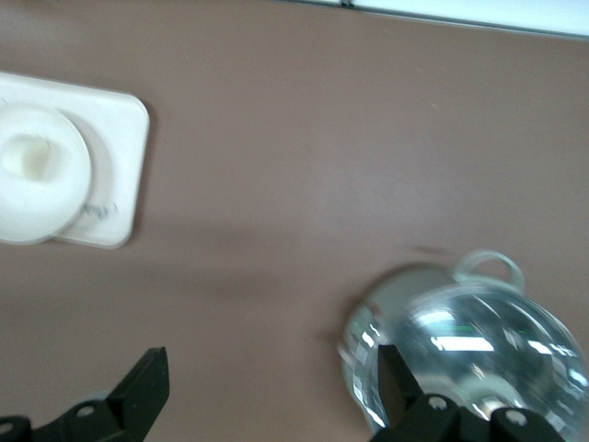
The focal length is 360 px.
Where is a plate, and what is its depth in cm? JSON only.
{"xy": [46, 166], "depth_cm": 52.1}
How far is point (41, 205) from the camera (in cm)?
52.3
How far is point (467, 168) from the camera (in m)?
0.510
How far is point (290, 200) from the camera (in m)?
0.518
